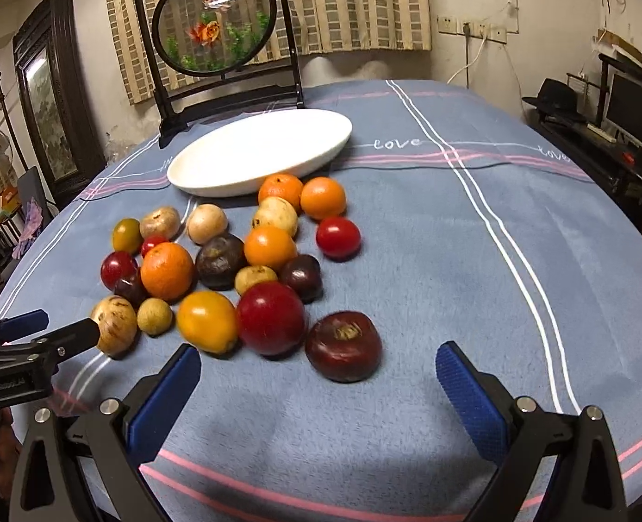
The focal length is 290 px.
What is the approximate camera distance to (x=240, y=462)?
4.26 inches

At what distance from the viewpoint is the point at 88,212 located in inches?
14.45

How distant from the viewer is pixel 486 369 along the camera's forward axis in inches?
5.05

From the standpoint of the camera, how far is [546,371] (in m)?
0.12

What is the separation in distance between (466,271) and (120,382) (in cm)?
25.6

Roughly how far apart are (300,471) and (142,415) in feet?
0.26

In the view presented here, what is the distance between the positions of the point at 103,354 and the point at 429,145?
0.41 metres

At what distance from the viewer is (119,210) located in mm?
342

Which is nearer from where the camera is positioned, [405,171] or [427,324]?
[427,324]

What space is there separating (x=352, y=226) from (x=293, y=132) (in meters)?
0.28

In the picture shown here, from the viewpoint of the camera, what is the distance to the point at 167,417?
0.07 meters

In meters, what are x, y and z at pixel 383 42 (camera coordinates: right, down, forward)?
(0.231, -0.810, 0.812)

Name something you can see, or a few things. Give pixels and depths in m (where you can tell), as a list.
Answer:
- red apple (271, 317): 0.142 m
- dark red fruit (344, 345): 0.137 m
- blue tabletop (462, 262): 0.189 m
- white plate (211, 184)

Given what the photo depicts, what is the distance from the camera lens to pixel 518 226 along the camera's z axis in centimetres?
20.7

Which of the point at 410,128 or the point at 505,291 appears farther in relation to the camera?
the point at 410,128

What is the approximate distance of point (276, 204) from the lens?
0.22 metres

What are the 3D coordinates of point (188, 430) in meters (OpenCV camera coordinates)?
(-0.072, 0.091, 0.122)
